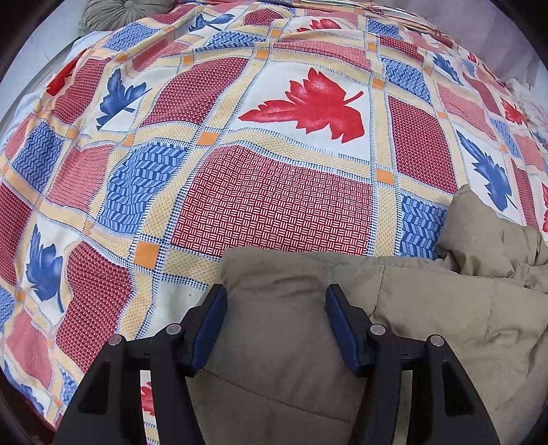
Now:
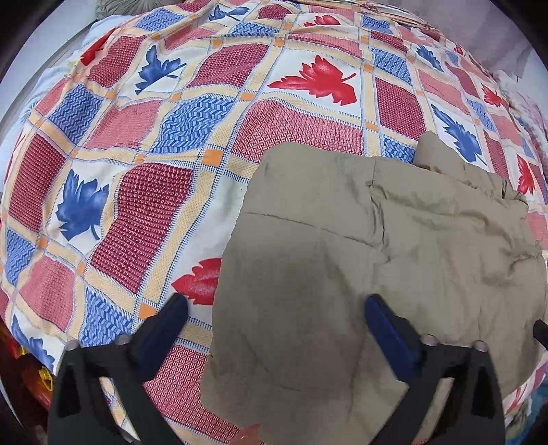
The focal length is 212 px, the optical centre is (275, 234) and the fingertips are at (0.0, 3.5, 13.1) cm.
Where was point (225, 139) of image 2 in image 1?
[162, 224]
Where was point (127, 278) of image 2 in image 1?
[88, 368]
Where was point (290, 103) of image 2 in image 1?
[266, 148]
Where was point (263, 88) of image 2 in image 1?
[232, 123]
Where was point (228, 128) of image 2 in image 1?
[168, 205]
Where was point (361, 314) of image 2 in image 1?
out of view
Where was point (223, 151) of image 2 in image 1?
[159, 245]
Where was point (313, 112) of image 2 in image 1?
[299, 159]
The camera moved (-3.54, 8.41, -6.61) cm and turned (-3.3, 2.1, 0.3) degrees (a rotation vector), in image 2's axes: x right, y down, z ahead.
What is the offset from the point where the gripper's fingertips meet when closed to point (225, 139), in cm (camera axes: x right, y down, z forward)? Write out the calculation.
Match in image 1: (162, 224)
Lens distortion: large, but it has little effect on this depth
Corrected for the turn = (162, 224) rotated by (3.3, -2.1, -0.3) degrees = (151, 212)
Disparity in x = 151 − 225 = -74 px
Pixels from centre = 151 − 275 = -124 px
Depth = (focal length × move right − pixels from centre × move ahead) ÷ disparity = (212 × (-3.54) − (-124) × (-6.61)) ÷ (-74) = (-750.48 − 819.64) ÷ (-74) = -1570.12 ÷ (-74) = 21.2 cm
Right of the camera ≈ -5.5 cm
Down from the camera ≈ -10.5 cm
Offset = (right, down, depth) − fingertips = (-5.5, -10.5, 21.2) − (0.0, 3.5, 13.1) = (-5.5, -14.0, 8.1) cm
If I closed now, would that point be between the fingertips? no
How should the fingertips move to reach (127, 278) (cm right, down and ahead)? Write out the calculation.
Match in image 1: (88, 368)
Lens distortion: too large to triangulate
Depth ≈ 18.0 cm
Right of the camera ≈ -15.6 cm
Down from the camera ≈ 4.6 cm
Offset = (right, down, depth) − fingertips = (-15.6, 4.6, 18.0) − (0.0, 3.5, 13.1) = (-15.6, 1.1, 4.9) cm
If I closed now, would that point be between the fingertips? no
